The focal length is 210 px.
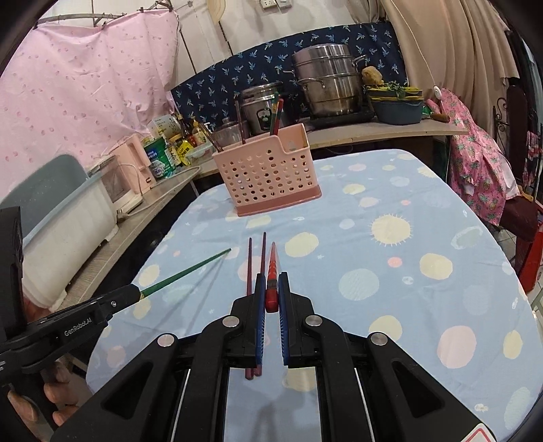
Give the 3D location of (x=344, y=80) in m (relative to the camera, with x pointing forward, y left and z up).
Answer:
(0.650, -0.283, 0.586)

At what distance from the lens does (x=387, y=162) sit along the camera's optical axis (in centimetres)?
45.6

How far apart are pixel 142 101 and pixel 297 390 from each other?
1374mm

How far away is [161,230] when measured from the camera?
0.702 m

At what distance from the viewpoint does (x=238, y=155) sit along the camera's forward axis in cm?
37.4

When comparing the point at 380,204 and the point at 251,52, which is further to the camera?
the point at 251,52

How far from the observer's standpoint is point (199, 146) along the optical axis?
0.974m

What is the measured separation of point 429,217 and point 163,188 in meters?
0.769

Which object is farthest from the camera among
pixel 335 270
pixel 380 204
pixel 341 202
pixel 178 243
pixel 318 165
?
pixel 318 165

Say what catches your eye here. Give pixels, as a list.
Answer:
- red chopstick (272, 272)

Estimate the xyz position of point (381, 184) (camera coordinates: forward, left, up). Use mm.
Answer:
(380, -221, 90)

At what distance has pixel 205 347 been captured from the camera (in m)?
0.062

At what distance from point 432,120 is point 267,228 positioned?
0.861m

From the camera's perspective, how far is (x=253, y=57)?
35.39 inches

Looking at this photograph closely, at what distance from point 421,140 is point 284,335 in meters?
0.883

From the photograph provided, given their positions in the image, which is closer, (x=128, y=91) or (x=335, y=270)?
(x=335, y=270)

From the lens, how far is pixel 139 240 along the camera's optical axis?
0.638 m

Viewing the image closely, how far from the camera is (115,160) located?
585 mm
